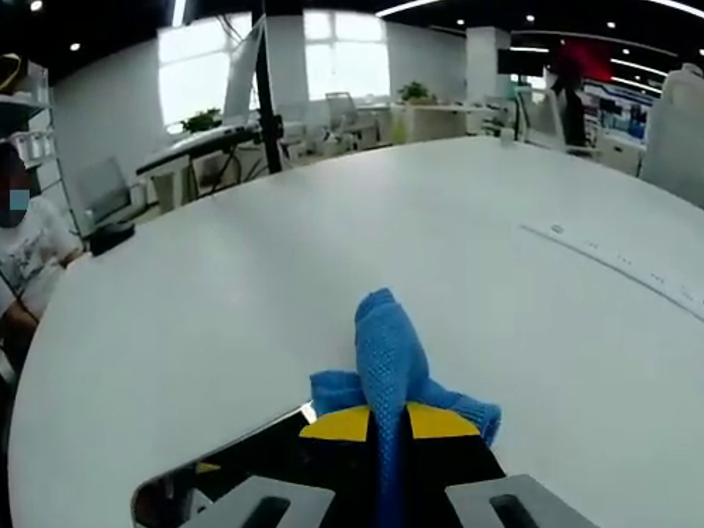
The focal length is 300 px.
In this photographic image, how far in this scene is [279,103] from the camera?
162.15 inches

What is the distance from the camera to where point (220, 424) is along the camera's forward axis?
12.9cm

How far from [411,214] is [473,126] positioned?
4.72m

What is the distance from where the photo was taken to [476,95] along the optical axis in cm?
489.3

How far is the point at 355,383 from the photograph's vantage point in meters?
0.13

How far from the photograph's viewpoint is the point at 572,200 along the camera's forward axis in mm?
341

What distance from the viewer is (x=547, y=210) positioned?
1.026ft

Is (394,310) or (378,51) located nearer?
(394,310)

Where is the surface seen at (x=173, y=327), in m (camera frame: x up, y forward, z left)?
(-0.048, 0.200, 0.141)

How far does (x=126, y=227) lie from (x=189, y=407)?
41.8cm

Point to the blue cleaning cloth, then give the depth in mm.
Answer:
(392, 347), 120 mm

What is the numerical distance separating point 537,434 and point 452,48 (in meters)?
7.11

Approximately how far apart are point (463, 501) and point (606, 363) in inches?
5.94

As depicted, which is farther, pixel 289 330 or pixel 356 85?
pixel 356 85

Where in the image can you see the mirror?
[209, 472]

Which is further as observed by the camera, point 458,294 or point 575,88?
point 575,88

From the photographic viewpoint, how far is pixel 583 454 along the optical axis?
8.5cm

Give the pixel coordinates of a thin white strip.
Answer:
(638, 276)

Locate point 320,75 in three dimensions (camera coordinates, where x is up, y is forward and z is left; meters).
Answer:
(3.135, 4.208, 0.579)

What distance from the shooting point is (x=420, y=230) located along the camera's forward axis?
0.949ft
